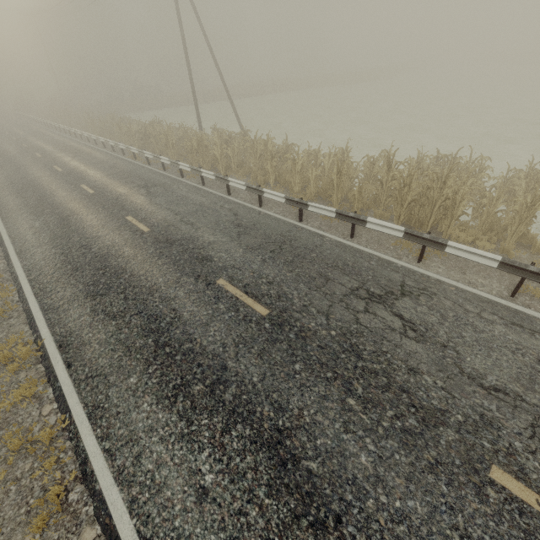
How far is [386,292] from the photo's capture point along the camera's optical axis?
20.2ft

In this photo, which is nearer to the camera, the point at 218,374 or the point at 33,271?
the point at 218,374

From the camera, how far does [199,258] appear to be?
25.3 feet

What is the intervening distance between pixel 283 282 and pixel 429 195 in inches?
202

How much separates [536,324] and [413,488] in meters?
4.20

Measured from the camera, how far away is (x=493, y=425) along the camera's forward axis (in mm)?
3850

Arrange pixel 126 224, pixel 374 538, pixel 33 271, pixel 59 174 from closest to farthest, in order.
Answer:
pixel 374 538 → pixel 33 271 → pixel 126 224 → pixel 59 174

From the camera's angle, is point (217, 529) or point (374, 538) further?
point (217, 529)

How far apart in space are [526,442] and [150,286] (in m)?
7.58

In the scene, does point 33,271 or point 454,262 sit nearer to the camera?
point 454,262

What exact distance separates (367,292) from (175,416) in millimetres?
4569

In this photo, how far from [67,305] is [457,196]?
10773 mm

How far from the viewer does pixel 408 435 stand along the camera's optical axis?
383cm

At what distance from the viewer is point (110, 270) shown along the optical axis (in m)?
7.68

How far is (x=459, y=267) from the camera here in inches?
275

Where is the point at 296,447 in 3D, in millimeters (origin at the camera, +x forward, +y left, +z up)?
(3846, -379, -2530)

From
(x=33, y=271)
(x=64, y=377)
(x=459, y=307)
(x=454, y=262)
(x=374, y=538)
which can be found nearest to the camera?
(x=374, y=538)

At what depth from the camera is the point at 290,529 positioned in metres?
3.21

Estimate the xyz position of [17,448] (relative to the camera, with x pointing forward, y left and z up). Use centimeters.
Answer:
(434, 406, -287)
